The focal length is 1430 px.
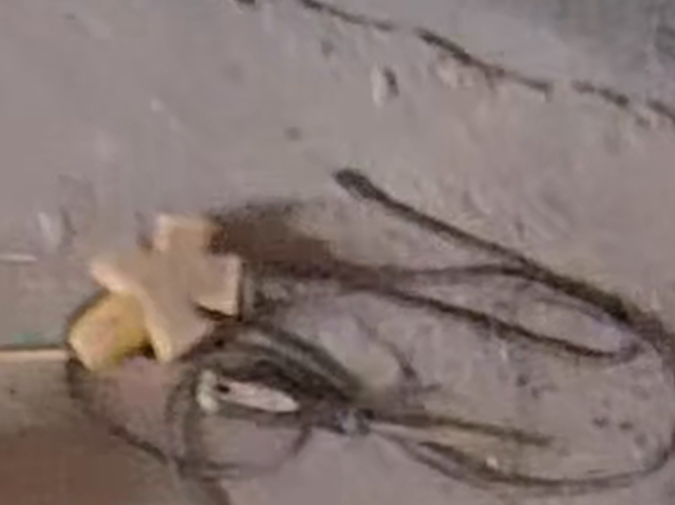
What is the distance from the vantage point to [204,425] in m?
0.900

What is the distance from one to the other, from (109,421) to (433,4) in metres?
0.382

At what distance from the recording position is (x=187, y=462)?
0.899 m

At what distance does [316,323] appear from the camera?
3.077 feet

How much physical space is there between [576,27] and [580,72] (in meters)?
0.035

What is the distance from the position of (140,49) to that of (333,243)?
0.202 metres

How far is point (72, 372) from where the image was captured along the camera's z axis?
906 millimetres

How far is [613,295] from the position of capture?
3.239 feet

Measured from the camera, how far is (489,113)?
1032 mm

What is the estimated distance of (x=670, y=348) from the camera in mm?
981

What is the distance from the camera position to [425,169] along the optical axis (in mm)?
1000

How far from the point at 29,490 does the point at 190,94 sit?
0.305m

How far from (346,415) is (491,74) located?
0.914 ft

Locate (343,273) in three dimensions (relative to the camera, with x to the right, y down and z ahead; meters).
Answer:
(0.003, 0.014, 0.950)

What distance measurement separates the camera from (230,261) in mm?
915

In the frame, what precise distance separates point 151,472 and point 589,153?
0.382 m

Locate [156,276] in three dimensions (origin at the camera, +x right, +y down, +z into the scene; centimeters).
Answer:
(-11.4, 1.5, 90.5)

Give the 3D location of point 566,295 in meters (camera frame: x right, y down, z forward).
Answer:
(0.150, 0.029, 0.982)
